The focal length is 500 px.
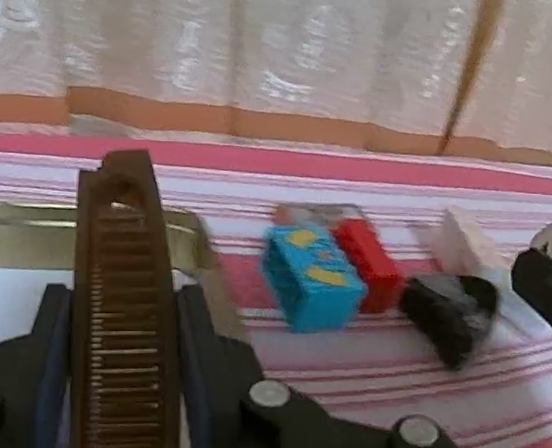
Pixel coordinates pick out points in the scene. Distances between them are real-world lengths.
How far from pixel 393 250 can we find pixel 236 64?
22.4 cm

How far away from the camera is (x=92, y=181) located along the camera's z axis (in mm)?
130

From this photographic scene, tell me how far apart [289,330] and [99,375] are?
198 millimetres

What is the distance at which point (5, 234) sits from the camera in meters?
0.241

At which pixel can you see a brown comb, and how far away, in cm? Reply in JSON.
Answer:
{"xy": [123, 334], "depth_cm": 10.1}

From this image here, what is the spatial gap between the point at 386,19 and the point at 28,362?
47.1 cm

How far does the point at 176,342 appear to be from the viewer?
0.103 meters

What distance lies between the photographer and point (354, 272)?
1.027ft

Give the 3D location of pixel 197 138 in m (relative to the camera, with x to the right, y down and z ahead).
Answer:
(-0.076, -0.083, 0.474)

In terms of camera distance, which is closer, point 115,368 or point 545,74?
point 115,368

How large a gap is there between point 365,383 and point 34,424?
0.724 feet

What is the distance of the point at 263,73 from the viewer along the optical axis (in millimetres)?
468

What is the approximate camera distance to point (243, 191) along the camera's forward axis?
41.2 cm

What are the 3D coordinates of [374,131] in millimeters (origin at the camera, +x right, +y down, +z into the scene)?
(114, -100, 548)

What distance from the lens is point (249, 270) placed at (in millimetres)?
325

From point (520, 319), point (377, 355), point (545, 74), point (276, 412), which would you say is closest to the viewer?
point (276, 412)

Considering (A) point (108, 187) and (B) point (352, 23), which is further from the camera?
(B) point (352, 23)

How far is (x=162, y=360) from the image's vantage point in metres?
0.100
